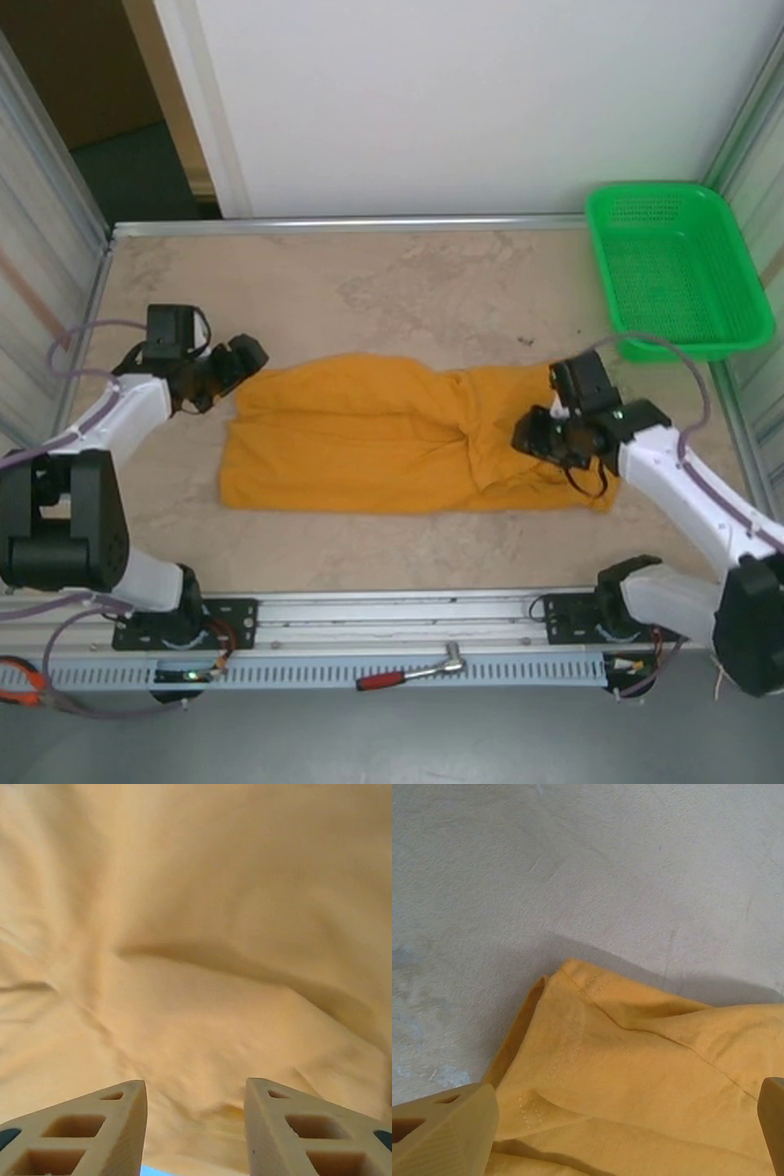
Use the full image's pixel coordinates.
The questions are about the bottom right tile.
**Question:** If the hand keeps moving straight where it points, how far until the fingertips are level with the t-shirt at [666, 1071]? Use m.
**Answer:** 0.061m

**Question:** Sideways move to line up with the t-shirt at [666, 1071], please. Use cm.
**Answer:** Right by 2.2cm

